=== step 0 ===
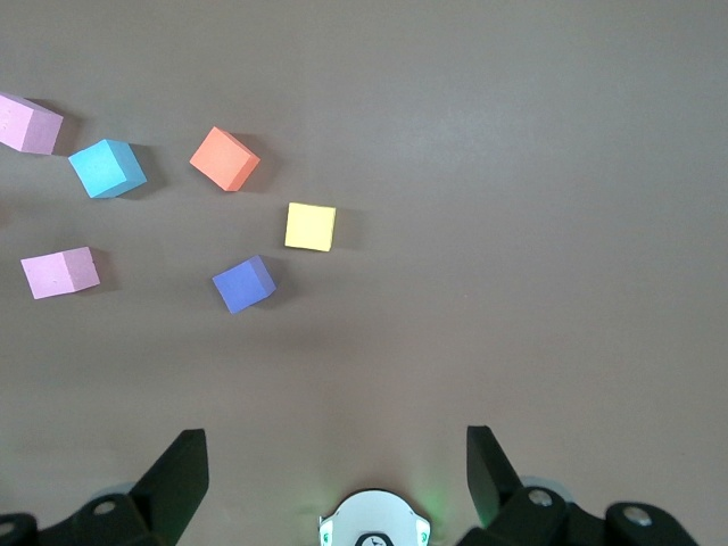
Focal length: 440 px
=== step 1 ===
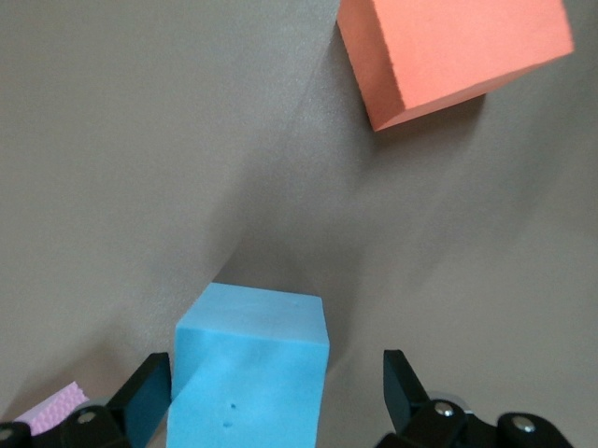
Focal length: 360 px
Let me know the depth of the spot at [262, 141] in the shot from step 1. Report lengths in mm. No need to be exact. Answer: about 189 mm
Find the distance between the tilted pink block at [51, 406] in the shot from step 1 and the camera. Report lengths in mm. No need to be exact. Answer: about 187 mm
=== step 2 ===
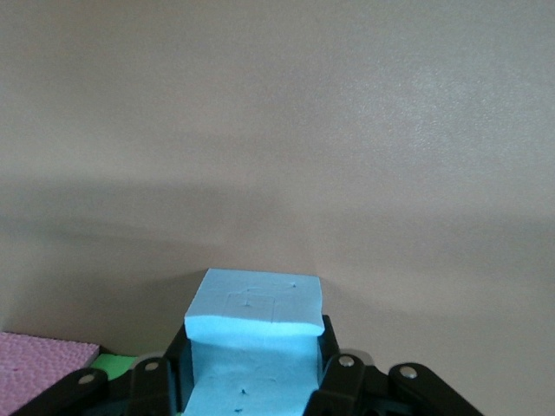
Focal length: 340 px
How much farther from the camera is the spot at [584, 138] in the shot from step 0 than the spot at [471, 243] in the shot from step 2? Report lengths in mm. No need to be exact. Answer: 452 mm
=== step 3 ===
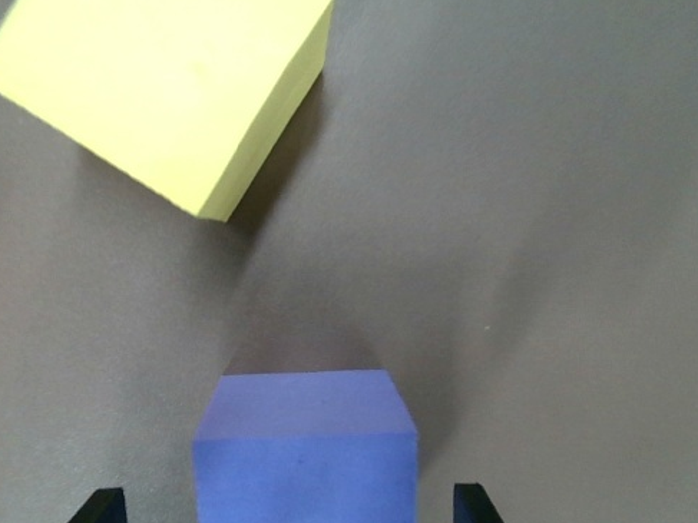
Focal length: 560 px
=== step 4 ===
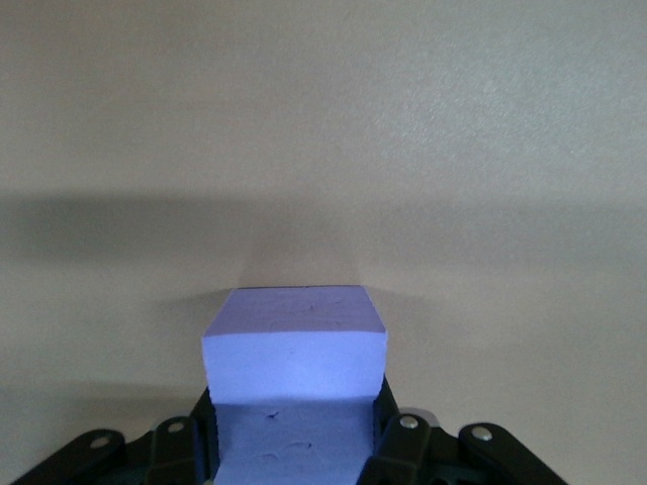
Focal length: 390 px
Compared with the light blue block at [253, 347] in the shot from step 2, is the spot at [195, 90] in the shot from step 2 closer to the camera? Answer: no
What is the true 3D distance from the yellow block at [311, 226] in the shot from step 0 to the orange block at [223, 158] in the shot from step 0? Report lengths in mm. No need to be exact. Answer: about 149 mm
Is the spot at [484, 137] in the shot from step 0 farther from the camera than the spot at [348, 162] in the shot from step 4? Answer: yes
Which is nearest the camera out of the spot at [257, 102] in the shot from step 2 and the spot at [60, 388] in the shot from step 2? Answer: the spot at [60, 388] in the shot from step 2
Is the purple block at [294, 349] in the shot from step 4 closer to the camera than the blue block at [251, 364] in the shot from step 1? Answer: yes
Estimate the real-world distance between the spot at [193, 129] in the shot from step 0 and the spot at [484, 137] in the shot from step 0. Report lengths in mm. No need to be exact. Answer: about 425 mm
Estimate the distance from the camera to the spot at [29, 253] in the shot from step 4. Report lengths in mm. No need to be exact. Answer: about 174 mm
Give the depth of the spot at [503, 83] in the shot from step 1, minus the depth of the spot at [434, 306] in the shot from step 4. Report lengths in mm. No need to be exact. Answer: -31 mm
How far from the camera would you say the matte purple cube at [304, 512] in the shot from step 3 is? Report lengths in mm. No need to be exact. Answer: about 139 mm
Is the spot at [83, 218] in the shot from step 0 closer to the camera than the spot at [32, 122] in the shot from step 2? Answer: no
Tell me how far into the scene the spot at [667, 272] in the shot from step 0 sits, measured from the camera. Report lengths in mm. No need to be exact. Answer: about 672 mm
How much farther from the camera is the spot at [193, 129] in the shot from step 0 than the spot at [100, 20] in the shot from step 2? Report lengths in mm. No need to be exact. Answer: 479 mm
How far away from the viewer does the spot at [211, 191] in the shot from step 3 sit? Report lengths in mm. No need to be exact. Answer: about 131 mm
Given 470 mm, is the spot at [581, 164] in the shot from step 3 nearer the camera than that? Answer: yes
